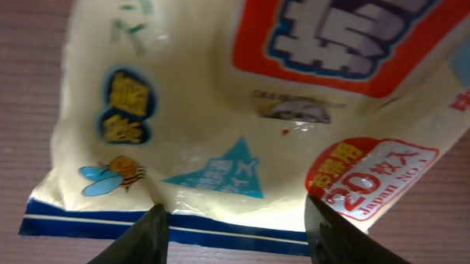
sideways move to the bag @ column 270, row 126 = right by 1.4 cm
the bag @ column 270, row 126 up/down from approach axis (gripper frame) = up by 3.7 cm
